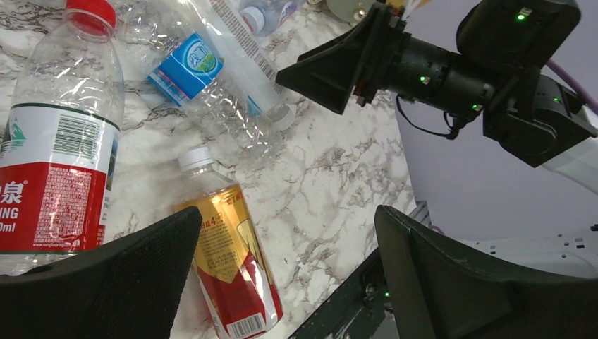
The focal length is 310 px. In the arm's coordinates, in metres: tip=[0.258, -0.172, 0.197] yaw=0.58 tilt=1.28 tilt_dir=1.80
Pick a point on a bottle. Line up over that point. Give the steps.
Bottle: pixel (58, 147)
Going straight down, the gripper lands at: (130, 228)
Offset right in the picture ≈ -0.071 m
Offset up in the picture ≈ 0.043 m
Picture right, in the arm's axes = (cos(yaw), sin(yaw)) = (cos(0.58), sin(0.58)) = (0.836, 0.548)
Picture up, in the arm's axes = (-sin(yaw), cos(yaw)) = (-0.548, 0.836)
Move = offset right × picture right + offset up × picture up = -0.071 × (0.836, 0.548) + 0.043 × (-0.548, 0.836) = (-0.083, -0.003) m
Target = tip + move = (0.258, -0.172) + (-0.083, -0.003) = (0.175, -0.175) m
Length of the move = √((-0.083)² + (-0.003)²) = 0.083 m
Lined up before moving (within 0.02 m)? 0.083 ≥ 0.02, so no
